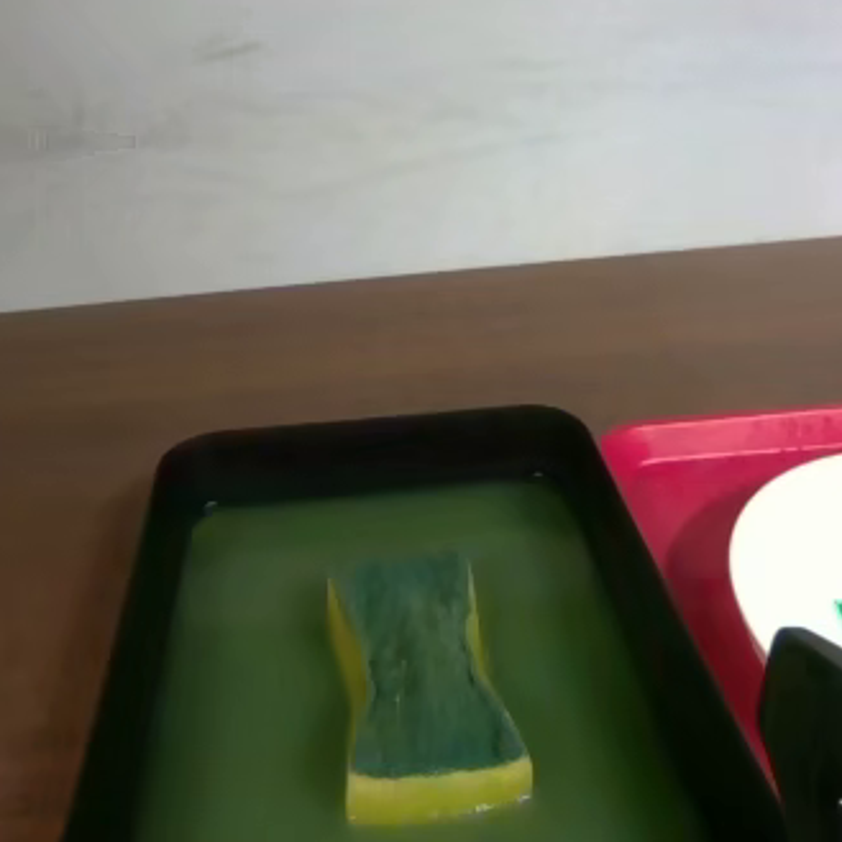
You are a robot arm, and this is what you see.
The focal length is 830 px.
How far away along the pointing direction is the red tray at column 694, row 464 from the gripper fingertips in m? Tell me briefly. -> Still 0.268 m.
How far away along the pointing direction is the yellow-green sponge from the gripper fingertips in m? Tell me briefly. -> Still 0.102 m.
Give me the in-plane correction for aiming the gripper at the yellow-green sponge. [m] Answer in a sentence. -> Slide 0.024 m to the right and 0.133 m down.
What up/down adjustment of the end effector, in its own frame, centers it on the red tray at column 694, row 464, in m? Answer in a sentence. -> In gripper coordinates, the vertical correction needed to align with the red tray at column 694, row 464 is 0.135 m down.
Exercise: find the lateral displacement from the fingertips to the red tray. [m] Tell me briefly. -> Looks like 0.160 m to the right.
